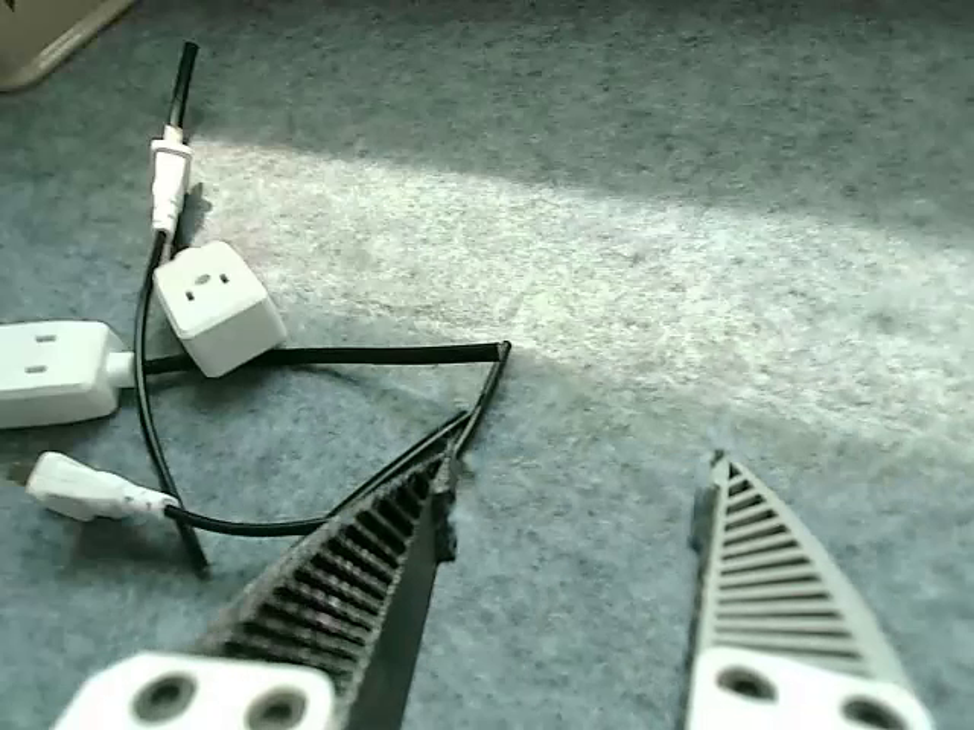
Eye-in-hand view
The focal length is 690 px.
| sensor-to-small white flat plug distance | 7.5 inches. |
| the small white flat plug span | 1.3 inches. |
